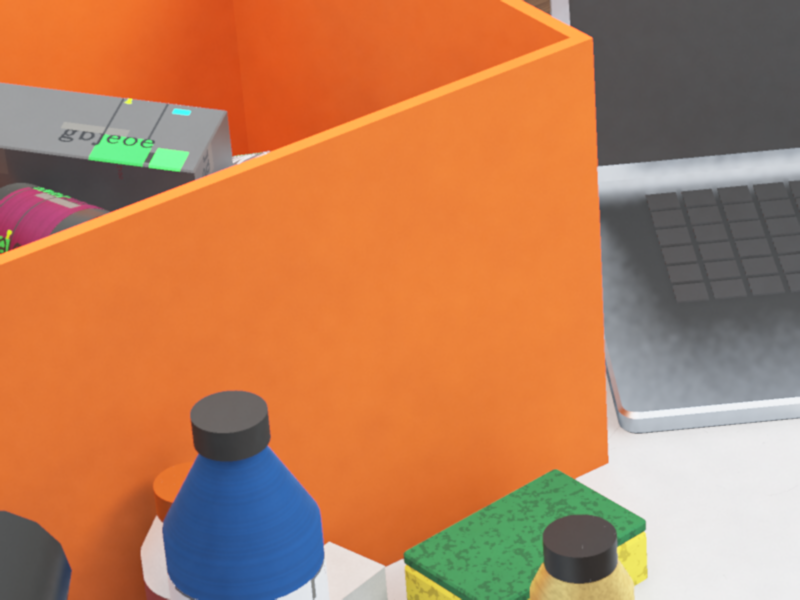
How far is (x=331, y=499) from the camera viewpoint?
4.418 feet

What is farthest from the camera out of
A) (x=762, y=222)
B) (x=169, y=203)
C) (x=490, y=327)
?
(x=762, y=222)

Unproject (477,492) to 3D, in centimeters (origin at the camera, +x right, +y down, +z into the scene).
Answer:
(3.5, 8.7, 139.8)

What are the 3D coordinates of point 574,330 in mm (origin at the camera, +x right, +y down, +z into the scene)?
(79, 14, 1393)

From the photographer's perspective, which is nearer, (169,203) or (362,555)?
(169,203)

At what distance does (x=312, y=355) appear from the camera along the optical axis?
1307 mm

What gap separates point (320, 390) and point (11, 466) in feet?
0.487

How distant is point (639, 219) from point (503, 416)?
25.5cm

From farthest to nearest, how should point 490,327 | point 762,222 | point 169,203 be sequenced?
point 762,222 → point 490,327 → point 169,203

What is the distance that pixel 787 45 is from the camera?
5.346 ft

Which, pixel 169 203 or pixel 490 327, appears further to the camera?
pixel 490 327

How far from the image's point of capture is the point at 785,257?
5.140 ft

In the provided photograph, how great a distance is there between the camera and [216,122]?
1.379m

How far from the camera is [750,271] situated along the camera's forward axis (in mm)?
1557

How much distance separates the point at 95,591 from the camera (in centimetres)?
128.8

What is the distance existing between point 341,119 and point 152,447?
30.2 cm

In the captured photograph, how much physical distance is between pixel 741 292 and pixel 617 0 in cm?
18.0

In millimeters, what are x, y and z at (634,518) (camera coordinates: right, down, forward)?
(102, 95, 1345)

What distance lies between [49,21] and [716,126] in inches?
14.33

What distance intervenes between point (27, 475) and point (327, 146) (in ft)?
0.593

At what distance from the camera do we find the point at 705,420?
4.781ft

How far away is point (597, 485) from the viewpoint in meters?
1.426
